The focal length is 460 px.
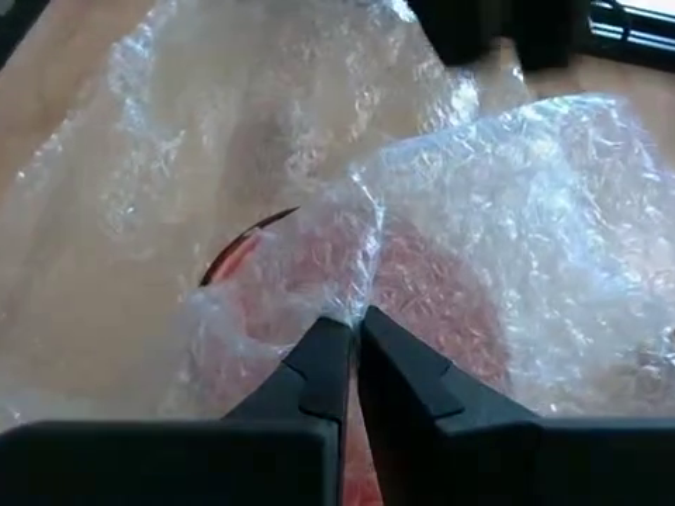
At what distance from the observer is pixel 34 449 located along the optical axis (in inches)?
1.33

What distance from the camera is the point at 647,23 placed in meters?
0.423

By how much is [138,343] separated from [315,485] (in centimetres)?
18.2

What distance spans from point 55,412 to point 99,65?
0.675 ft

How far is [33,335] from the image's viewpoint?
187mm

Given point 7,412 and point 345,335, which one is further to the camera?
point 7,412

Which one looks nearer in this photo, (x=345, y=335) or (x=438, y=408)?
(x=438, y=408)

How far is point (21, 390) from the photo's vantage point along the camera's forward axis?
17.6 centimetres

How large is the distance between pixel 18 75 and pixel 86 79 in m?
0.036

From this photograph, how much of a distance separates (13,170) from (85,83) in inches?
2.83

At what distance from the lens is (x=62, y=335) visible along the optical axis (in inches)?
7.49

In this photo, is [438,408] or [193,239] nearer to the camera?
[438,408]

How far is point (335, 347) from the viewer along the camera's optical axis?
0.265 feet

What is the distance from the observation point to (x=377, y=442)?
83 millimetres

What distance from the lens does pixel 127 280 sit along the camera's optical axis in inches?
8.25

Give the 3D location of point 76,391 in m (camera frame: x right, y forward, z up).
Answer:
(-0.106, 0.180, -0.056)

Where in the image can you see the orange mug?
(412, 304)

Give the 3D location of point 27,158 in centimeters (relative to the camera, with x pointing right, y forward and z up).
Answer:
(-16.1, 22.9, 4.9)
